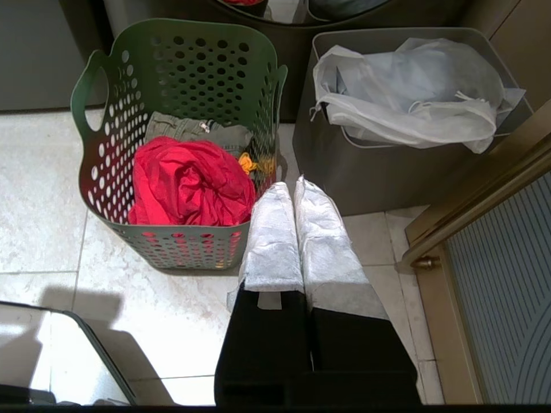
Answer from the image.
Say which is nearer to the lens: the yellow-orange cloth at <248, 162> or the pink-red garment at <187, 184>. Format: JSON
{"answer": "pink-red garment"}
